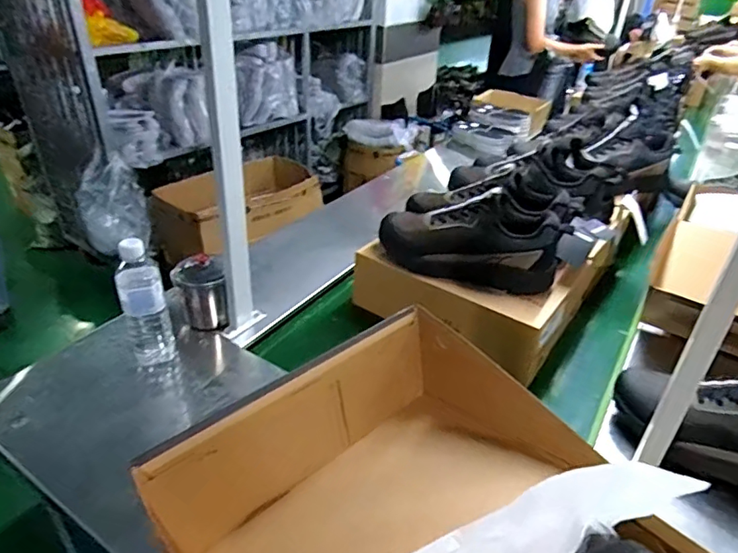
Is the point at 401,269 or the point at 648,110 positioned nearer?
the point at 401,269

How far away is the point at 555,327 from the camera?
0.890 m

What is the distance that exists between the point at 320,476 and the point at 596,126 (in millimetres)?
1122

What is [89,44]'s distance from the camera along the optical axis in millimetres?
1706

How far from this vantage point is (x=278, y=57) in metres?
2.424

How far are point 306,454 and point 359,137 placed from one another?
225.7 cm

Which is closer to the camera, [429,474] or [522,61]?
[429,474]

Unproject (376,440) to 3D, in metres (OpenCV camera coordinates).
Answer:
(0.010, 0.200, 0.624)

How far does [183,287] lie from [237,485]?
1.557 feet

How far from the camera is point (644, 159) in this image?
1.236m

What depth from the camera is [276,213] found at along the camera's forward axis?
2.094 metres

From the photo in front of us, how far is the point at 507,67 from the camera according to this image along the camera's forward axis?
264.1 cm

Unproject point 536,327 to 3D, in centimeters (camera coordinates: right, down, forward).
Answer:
(26.7, 8.2, 81.7)

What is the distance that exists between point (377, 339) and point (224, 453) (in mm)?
212

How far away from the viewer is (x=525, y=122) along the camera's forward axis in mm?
1955

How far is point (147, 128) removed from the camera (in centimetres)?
188.7

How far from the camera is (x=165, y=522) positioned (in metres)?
0.477

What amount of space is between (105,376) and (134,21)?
1.724 m

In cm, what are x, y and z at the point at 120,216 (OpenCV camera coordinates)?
(-92.3, -22.2, 190.4)

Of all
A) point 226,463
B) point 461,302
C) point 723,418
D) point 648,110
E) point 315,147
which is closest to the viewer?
point 226,463

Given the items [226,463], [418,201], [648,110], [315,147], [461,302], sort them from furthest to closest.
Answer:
[315,147], [648,110], [418,201], [461,302], [226,463]

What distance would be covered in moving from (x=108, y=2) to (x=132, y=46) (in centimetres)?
21.3

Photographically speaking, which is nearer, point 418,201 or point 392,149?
point 418,201
